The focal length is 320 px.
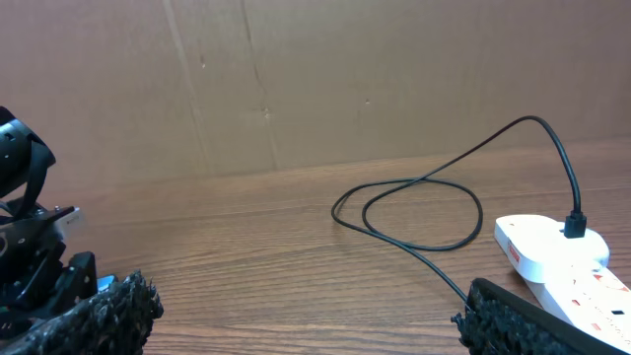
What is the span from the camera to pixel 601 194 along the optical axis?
0.41 m

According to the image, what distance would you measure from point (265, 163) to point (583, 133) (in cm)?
58.7

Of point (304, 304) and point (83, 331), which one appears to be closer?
point (83, 331)

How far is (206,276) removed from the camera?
1.322 ft

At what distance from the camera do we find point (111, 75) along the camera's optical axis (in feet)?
2.01

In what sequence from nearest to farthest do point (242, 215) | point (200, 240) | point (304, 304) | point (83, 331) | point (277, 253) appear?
point (83, 331) < point (304, 304) < point (277, 253) < point (200, 240) < point (242, 215)

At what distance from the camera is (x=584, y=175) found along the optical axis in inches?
18.17

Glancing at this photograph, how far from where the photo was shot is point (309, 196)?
1.781 feet

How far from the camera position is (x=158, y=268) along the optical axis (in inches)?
17.07

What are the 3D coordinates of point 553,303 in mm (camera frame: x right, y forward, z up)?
(196, 258, -103)

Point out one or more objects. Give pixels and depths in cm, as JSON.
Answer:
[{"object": "brown cardboard wall", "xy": [315, 79], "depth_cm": 57.6}, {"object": "socket", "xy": [552, 247], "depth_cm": 27.2}]

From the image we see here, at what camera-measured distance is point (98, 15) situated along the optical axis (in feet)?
1.87

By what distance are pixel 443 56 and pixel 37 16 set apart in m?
0.73

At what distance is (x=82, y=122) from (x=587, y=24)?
93.4cm

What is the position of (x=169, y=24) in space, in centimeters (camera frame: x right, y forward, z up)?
(-25.5, 56.4, 27.1)

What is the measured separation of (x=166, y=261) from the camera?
444mm

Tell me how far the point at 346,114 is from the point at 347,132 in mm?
34

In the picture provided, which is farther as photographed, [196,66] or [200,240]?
[196,66]
